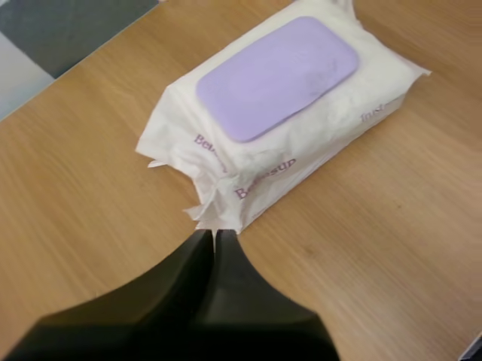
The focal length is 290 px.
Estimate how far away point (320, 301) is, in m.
0.224
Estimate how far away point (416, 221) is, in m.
0.234
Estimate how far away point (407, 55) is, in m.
0.286
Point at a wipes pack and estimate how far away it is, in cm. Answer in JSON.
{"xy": [312, 144], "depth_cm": 20.5}
